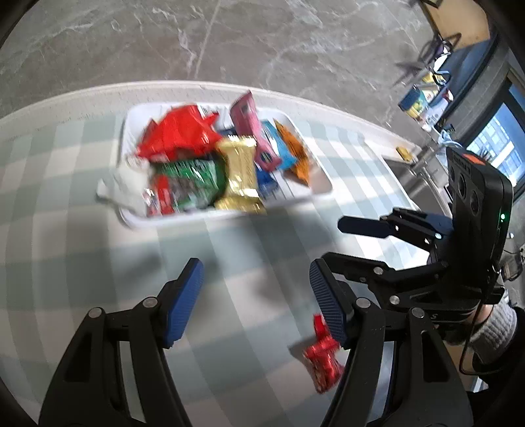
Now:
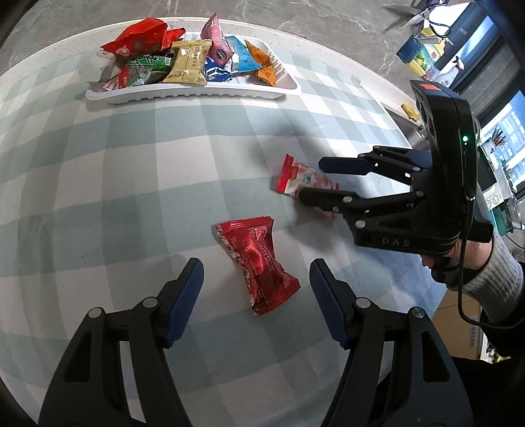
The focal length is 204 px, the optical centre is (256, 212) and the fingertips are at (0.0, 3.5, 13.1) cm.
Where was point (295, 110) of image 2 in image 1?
[328, 208]
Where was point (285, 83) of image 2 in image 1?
[320, 180]
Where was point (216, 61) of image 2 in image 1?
[261, 165]
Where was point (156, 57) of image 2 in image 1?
[199, 165]
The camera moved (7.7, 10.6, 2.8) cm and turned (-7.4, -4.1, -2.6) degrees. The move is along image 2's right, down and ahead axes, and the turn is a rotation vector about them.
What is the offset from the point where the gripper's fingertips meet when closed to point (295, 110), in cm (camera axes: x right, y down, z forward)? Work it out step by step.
Same point in image 1: (328, 208)
Lens distortion: too large to triangulate
Estimated depth ~ 26.3 cm
Right of the camera ~ 5.7 cm
Down from the camera ~ -14.7 cm
Offset = (right, down, depth) - fingertips = (5.7, -14.7, 26.3) - (0.0, 3.5, 13.1) = (5.7, -18.2, 13.2) cm
Is that point where the fingertips would close? no
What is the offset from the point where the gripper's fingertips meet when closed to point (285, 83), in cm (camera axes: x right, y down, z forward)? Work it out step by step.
Same point in image 1: (320, 180)
Lens distortion: too large to triangulate
Estimated depth ~ 25.7 cm
Right of the camera ~ 4.4 cm
Down from the camera ~ -19.2 cm
Offset = (right, down, depth) - fingertips = (4.4, -19.2, 25.7) - (0.0, 3.5, 13.1) = (4.4, -22.7, 12.6) cm
Is that point where the fingertips would close? no
